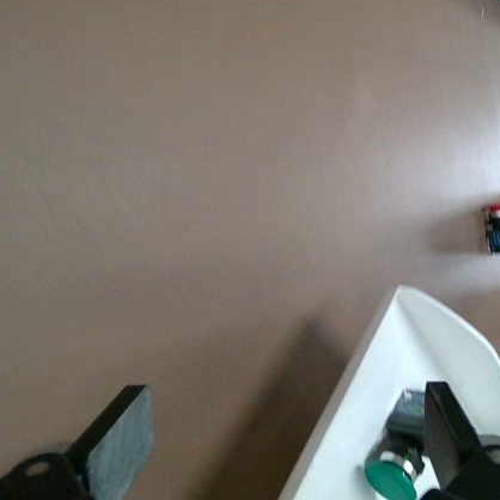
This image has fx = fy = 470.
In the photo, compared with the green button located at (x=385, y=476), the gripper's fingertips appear higher.
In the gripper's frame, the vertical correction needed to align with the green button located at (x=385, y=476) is 12 cm down.
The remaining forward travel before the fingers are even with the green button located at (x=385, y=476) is 13 cm.
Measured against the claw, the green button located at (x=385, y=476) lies right.
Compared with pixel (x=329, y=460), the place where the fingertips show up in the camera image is higher.
